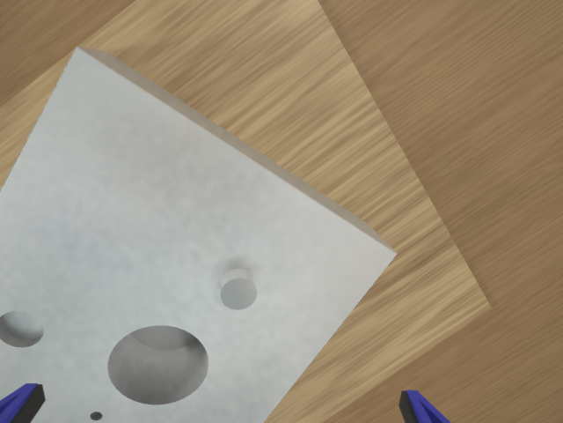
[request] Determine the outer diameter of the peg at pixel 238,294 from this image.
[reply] roughly 1.7 cm
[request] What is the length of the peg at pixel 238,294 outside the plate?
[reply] roughly 0.9 cm
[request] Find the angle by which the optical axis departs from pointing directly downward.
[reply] roughly 22 degrees
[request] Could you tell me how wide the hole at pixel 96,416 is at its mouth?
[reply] roughly 0.6 cm
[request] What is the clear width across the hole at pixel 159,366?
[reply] roughly 4.8 cm
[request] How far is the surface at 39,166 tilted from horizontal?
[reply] roughly 0 degrees
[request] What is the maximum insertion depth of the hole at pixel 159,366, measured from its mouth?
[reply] roughly 4.2 cm
